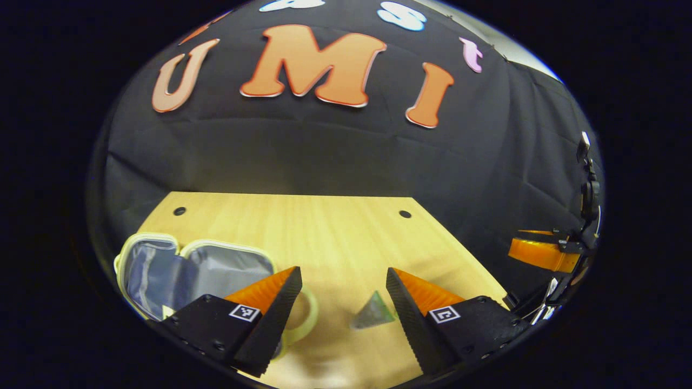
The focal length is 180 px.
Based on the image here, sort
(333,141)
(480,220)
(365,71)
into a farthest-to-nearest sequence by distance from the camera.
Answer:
(480,220)
(333,141)
(365,71)

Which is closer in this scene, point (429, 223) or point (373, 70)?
point (373, 70)

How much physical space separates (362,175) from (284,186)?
12.13 inches

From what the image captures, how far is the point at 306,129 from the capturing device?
49.2 centimetres

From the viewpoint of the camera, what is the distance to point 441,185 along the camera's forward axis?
78.3 cm

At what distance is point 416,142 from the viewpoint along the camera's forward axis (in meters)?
0.620

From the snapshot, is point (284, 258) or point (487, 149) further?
point (487, 149)

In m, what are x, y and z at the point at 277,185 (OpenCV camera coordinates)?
(-0.253, -0.054, 0.608)

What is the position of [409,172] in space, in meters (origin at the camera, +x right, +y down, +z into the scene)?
(0.284, -0.126, 0.716)

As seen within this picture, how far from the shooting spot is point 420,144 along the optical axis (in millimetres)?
629

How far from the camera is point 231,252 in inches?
11.94

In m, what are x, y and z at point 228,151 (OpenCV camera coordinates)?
(-0.393, -0.179, 0.468)

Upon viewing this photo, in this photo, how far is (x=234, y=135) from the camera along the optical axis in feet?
1.431

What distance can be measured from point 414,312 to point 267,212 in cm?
55.9

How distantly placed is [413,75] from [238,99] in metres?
0.560

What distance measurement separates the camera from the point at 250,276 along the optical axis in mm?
303

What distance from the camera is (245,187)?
0.578 meters

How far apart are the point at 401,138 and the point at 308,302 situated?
0.649m

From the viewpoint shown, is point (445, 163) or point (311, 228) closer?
point (311, 228)

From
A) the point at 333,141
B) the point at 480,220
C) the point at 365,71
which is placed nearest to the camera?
the point at 365,71

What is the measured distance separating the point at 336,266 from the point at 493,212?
0.939m

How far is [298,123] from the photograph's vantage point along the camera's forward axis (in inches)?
18.48

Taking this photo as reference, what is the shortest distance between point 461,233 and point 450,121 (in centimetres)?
79.2
